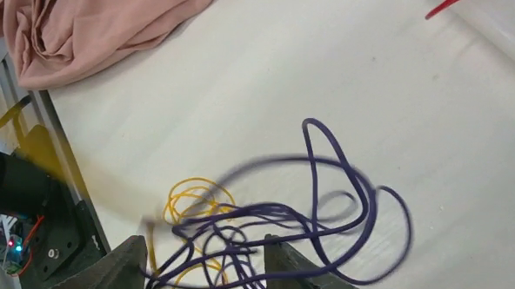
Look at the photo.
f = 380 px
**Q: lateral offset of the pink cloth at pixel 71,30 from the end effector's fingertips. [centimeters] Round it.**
16 cm to the left

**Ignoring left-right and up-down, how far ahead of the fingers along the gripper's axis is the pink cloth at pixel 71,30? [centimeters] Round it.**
35 cm

